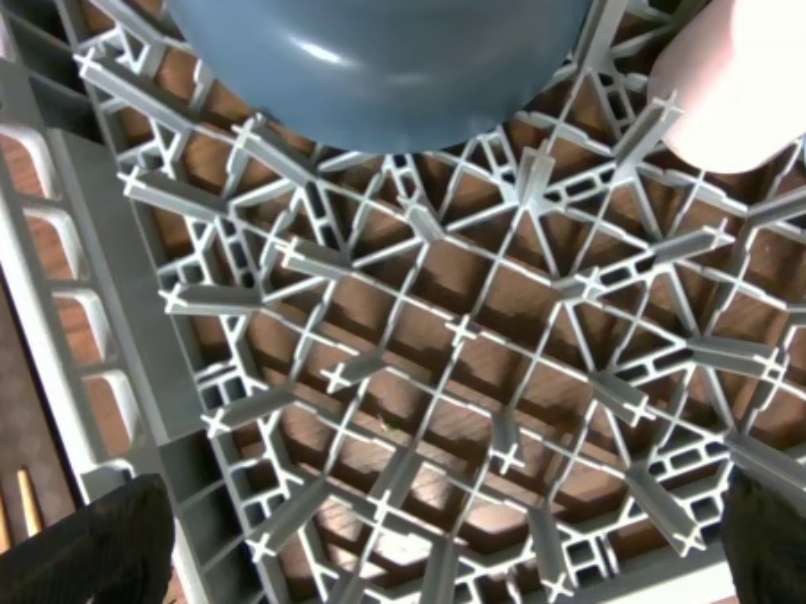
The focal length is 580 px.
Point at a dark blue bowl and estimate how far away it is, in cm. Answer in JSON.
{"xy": [388, 70], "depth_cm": 22.6}
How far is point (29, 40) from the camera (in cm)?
29.1
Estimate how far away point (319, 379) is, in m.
0.32
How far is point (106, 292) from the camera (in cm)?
27.4
